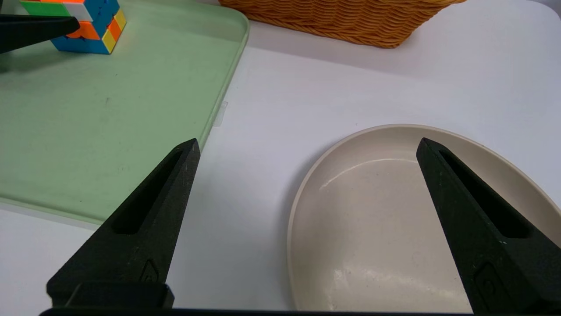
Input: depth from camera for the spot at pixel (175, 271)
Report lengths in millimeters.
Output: Roughly 201 mm
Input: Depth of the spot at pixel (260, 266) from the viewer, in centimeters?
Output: Roughly 20.8 cm
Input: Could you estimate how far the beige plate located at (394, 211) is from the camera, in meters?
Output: Roughly 0.231 m
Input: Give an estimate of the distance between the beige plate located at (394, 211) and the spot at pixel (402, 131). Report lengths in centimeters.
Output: Roughly 6.9 cm
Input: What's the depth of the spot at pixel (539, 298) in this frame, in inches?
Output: Roughly 2.4 in
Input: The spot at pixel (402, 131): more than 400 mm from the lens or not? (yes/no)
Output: No
